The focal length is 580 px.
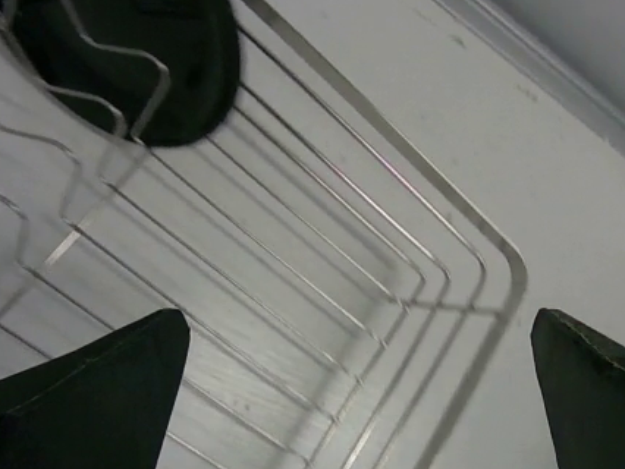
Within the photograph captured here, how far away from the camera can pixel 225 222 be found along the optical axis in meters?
0.378

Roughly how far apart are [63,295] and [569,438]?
0.963ft

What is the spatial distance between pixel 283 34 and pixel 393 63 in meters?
0.089

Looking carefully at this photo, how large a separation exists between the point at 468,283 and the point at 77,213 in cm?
28.0

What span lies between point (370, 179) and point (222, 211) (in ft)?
0.372

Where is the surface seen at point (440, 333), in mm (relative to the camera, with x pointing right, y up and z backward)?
(98, -75, -426)

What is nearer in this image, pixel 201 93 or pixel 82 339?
pixel 201 93

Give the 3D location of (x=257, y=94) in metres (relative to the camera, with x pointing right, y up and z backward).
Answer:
(-0.036, 0.094, -0.398)

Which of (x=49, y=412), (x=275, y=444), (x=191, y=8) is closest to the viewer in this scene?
(x=49, y=412)

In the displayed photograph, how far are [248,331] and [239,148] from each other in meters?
0.120

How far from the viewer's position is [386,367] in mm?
405

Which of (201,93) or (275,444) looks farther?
(275,444)

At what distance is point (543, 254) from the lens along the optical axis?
0.475m

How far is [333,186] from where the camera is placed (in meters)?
0.410

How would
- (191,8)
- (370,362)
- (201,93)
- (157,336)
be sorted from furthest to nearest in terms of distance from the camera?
1. (370,362)
2. (201,93)
3. (191,8)
4. (157,336)

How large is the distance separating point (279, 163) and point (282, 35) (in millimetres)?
92

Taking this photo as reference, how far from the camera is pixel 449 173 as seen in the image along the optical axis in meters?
0.450

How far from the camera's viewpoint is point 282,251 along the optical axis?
389mm

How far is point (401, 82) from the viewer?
44.4 cm

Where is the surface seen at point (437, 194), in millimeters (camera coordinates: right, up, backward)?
(99, 32, -443)

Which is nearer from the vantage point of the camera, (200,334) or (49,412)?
(49,412)

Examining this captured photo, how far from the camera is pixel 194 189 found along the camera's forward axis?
1.216ft

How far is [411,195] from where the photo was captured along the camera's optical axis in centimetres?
43.4
